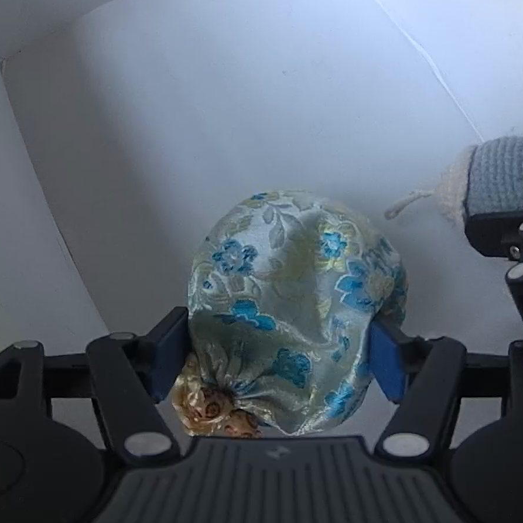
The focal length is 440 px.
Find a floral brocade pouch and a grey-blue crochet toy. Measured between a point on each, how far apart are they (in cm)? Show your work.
Floral brocade pouch: at (292, 275), depth ≈ 14.4 cm
Grey-blue crochet toy: at (506, 172), depth ≈ 15.8 cm
Offset across the image ≈ 9.5 cm
Depth offset = 15.8 − 14.4 = 1.4 cm
Straight-line distance = √(offset across the image² + depth offset²) = √(9.5² + 1.4²) = 9.6 cm
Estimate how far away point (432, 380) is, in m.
0.08
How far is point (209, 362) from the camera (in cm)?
13.6
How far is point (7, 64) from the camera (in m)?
0.25
